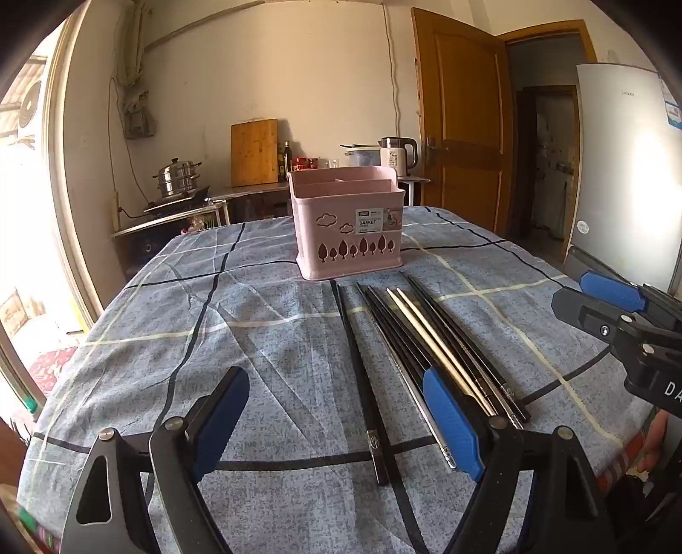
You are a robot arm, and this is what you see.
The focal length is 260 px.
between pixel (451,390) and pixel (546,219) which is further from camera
pixel (546,219)
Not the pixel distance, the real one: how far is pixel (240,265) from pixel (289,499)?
35.6 cm
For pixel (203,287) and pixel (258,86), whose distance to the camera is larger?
pixel (258,86)
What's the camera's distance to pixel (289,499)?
11.6 cm
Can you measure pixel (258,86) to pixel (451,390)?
191.2 cm
